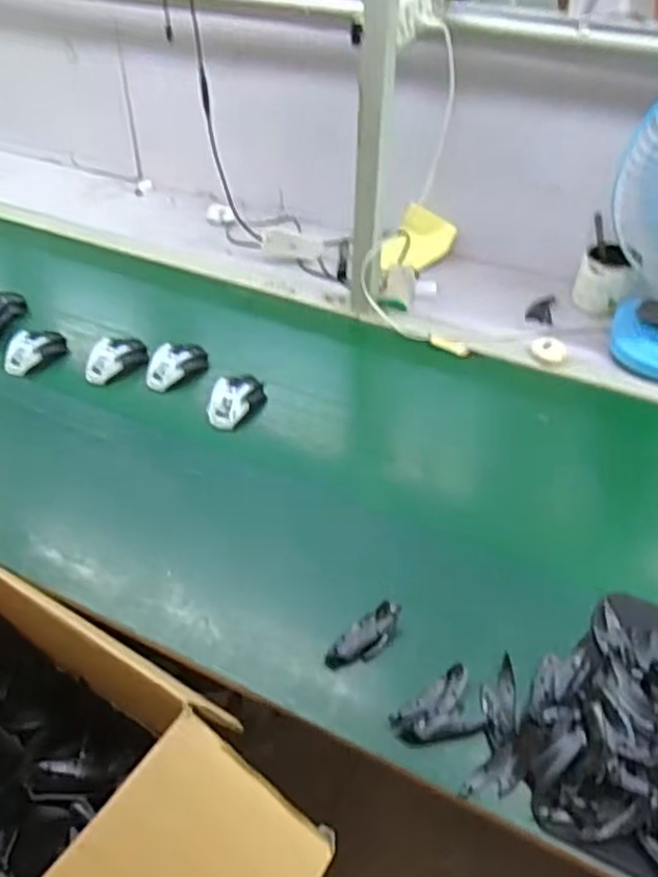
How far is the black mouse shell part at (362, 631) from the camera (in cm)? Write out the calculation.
Endpoints: (327, 667), (399, 607)
True span ≈ 10.4 cm
Span in the image = √((399 − 327)² + (667 − 607)²) = 94 px
Focal length ≈ 720 px
Depth = focal length × true span ÷ span in the image = 720 × 10.4 ÷ 94 = 79.7 cm
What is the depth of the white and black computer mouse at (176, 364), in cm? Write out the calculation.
Endpoints: (145, 383), (205, 351)
True span ≈ 10.8 cm
Span in the image = √((205 − 145)² + (383 − 351)²) = 68 px
Depth = focal length × true span ÷ span in the image = 720 × 10.8 ÷ 68 = 114.4 cm
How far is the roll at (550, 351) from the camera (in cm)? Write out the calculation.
Endpoints: (529, 351), (567, 351)
True span ≈ 6.1 cm
Span in the image = 567 − 529 = 38 px
Depth = focal length × true span ÷ span in the image = 720 × 6.1 ÷ 38 = 115.6 cm
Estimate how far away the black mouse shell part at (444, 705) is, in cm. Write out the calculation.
Endpoints: (392, 731), (466, 668)
True span ≈ 10.0 cm
Span in the image = √((466 − 392)² + (731 − 668)²) = 97 px
Depth = focal length × true span ÷ span in the image = 720 × 10.0 ÷ 97 = 74.2 cm
